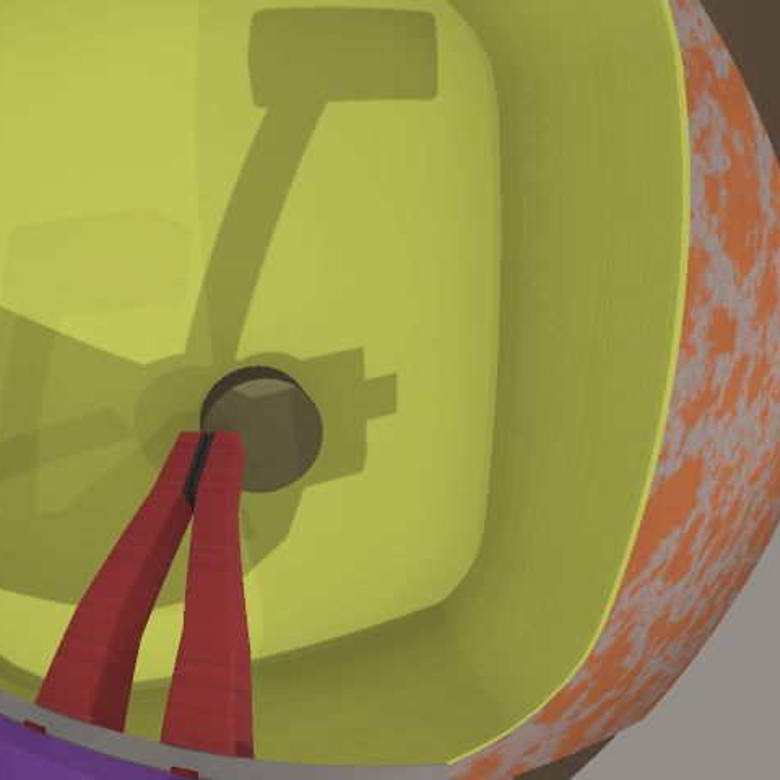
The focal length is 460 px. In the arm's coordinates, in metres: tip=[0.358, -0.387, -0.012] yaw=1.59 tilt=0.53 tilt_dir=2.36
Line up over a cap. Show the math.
Cap: pixel (265, 424)
Where the gripper would land: (211, 436)
Error right in the image ≈ 0.018 m
Error up in the image ≈ 0.001 m
Image right, in the arm's axes = (cos(yaw), sin(yaw)) = (cos(1.59), sin(1.59)) = (-0.019, 1.000)
Image up, in the arm's axes = (-sin(yaw), cos(yaw)) = (-1.000, -0.019)
Move = error right × image right + error up × image up = 0.018 × (-0.019, 1.000) + 0.001 × (-1.000, -0.019) = (-0.001, 0.018) m
Target = tip + move = (0.358, -0.387) + (-0.001, 0.018) = (0.357, -0.369) m
Distance to move = √((-0.001)² + 0.018²) = 0.018 m
Already lined up (within 0.02 m)? 0.018 < 0.02, so yes
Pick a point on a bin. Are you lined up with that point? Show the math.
Bin: pixel (158, 267)
Where the gripper would land: (211, 436)
Error right in the image ≈ -0.012 m
Error up in the image ≈ 0.054 m
Image right, in the arm's axes = (cos(yaw), sin(yaw)) = (cos(1.59), sin(1.59)) = (-0.019, 1.000)
Image up, in the arm's axes = (-sin(yaw), cos(yaw)) = (-1.000, -0.019)
Move = error right × image right + error up × image up = -0.012 × (-0.019, 1.000) + 0.054 × (-1.000, -0.019) = (-0.054, -0.013) m
Target = tip + move = (0.358, -0.387) + (-0.054, -0.013) = (0.304, -0.400) m
Distance to move = √((-0.054)² + (-0.013)²) = 0.056 m
Lined up (within 0.02 m)? 0.056 ≥ 0.02, so no
